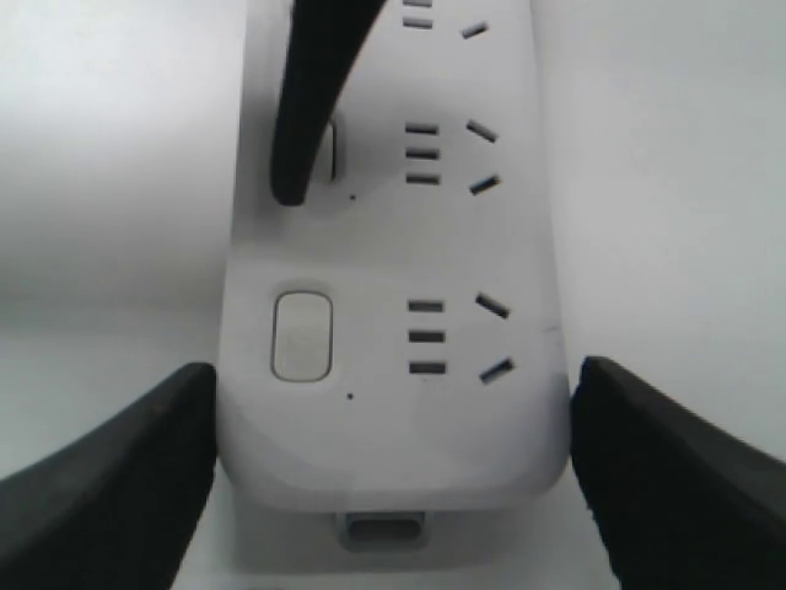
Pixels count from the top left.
What lateral offset do the fingertips have to make up to be aligned with the power strip in centimetres?
=> Right 0.4 cm
Would you say the end effector should go up or down, in its camera view, to point directly at the power strip?
=> Up
Distance the end effector must still advance to draw level with the power strip in centimetres?
=> 1.9 cm
